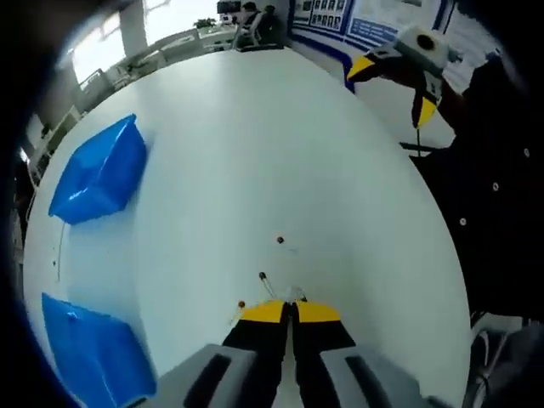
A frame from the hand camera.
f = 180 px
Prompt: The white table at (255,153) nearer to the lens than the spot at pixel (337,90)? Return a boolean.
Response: True

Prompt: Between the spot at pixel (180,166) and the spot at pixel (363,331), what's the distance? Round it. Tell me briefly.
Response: Just about 24 centimetres.

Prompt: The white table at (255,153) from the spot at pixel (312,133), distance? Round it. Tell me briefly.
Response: Straight line: 8 centimetres.

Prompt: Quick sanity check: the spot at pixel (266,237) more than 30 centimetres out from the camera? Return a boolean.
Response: False

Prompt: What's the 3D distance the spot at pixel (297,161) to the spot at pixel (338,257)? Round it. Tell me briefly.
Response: Somewhere around 10 centimetres.

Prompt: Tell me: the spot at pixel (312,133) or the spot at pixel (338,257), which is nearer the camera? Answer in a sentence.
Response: The nearer one is the spot at pixel (338,257).

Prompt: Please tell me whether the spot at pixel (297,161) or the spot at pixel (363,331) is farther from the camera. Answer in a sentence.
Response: The more distant is the spot at pixel (297,161).

